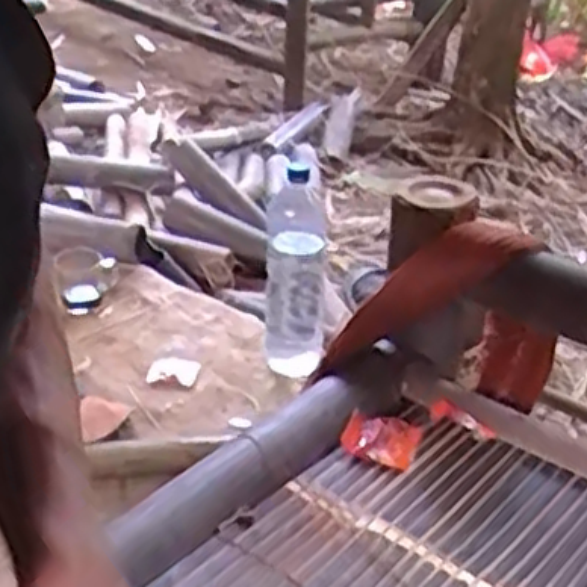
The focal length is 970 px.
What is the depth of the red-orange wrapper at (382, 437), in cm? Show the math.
Edges: (344, 426), (416, 450)
Actual span ~ 6.0 cm
Span in the image = sqrt((416 - 344)**2 + (450 - 426)**2) = 76 px
Distance from the camera = focal length * actual span / span in the image = 970 * 6.0 / 76 = 76.6 cm
